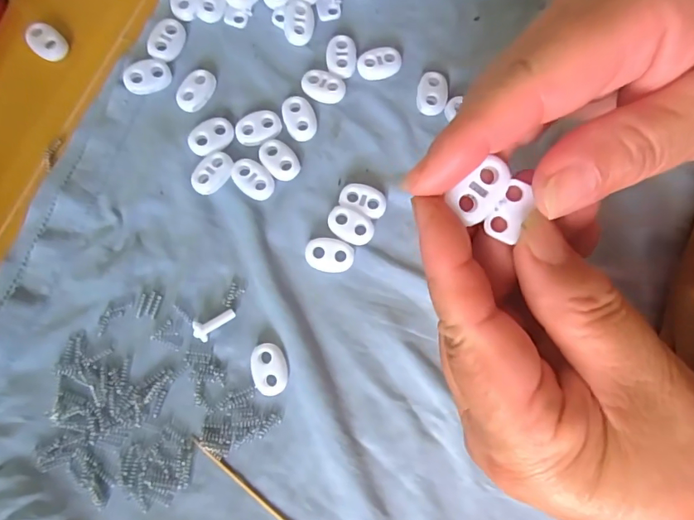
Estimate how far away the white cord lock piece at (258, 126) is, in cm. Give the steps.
Edges: (235, 128), (282, 128)
Actual span ≈ 2.3 cm
Apparent span = 282 - 235 = 47 px
Focal length ≈ 470 px
Depth = focal length · actual span / apparent span = 470 · 2.3 / 47 = 23.0 cm
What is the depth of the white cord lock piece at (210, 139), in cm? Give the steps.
Edges: (188, 144), (233, 128)
Actual span ≈ 2.3 cm
Apparent span = √((233 - 188)² + (144 - 128)²) = 48 px
Depth = focal length · actual span / apparent span = 470 · 2.3 / 48 = 22.5 cm
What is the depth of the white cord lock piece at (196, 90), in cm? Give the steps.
Edges: (210, 72), (181, 109)
Actual span ≈ 2.3 cm
Apparent span = √((210 - 181)² + (109 - 72)²) = 47 px
Depth = focal length · actual span / apparent span = 470 · 2.3 / 47 = 23.0 cm
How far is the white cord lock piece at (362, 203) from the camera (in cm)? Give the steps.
Edges: (341, 190), (385, 209)
Actual span ≈ 2.3 cm
Apparent span = √((385 - 341)² + (209 - 190)²) = 48 px
Depth = focal length · actual span / apparent span = 470 · 2.3 / 48 = 22.5 cm
